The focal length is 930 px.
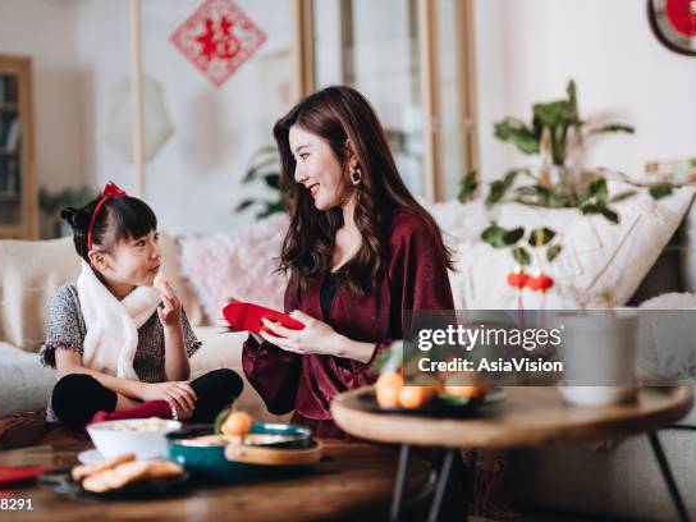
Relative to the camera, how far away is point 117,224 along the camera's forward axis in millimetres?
1875

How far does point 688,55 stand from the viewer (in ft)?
13.4

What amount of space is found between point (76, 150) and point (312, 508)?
612cm

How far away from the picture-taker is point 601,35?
4.41 metres

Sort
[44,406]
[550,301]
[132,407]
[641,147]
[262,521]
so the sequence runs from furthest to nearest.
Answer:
[641,147] → [550,301] → [44,406] → [132,407] → [262,521]

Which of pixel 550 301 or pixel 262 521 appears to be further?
pixel 550 301

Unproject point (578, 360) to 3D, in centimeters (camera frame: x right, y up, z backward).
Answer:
(29, -12, -118)

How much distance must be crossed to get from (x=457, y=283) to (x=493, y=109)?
1989mm

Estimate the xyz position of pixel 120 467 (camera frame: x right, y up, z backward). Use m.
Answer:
(-0.28, -0.26, -1.16)

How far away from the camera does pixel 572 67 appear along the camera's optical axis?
4.54m

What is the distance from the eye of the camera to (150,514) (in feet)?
3.54

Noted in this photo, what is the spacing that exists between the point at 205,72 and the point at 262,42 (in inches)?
12.8

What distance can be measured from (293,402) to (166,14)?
4.01 metres

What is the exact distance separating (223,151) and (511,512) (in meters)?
3.60

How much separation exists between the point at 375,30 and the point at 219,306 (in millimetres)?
2241

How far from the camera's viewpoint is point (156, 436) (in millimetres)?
1307

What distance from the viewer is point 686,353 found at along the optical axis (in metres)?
2.54

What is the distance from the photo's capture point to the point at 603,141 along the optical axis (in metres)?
4.41

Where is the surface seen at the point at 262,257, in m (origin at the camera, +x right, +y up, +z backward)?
(-0.30, 0.01, -3.25)

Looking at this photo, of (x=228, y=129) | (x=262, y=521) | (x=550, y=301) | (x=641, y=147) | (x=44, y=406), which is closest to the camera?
(x=262, y=521)

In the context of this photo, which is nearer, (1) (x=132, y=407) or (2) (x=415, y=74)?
(1) (x=132, y=407)

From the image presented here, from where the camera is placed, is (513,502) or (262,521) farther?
(513,502)

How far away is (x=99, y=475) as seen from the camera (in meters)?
1.16
